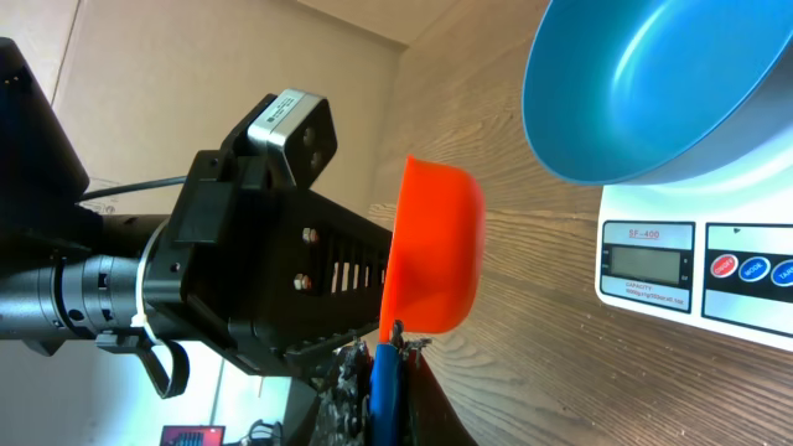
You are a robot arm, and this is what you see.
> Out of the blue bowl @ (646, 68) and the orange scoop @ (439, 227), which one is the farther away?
the blue bowl
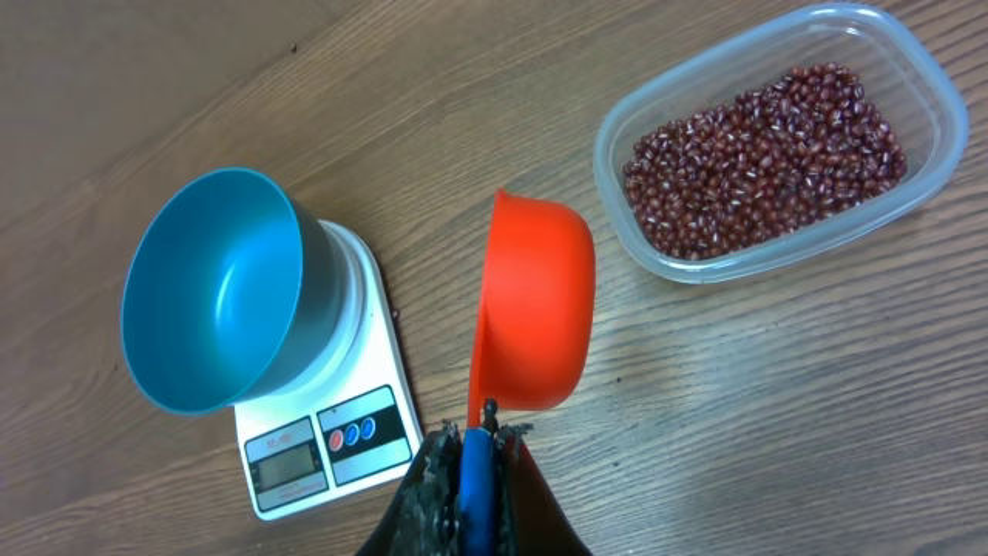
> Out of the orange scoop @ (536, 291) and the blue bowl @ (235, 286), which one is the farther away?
the blue bowl
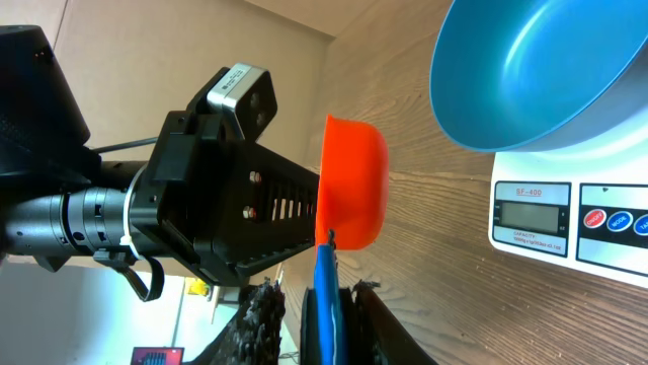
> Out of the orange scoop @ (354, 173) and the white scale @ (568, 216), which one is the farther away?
the white scale
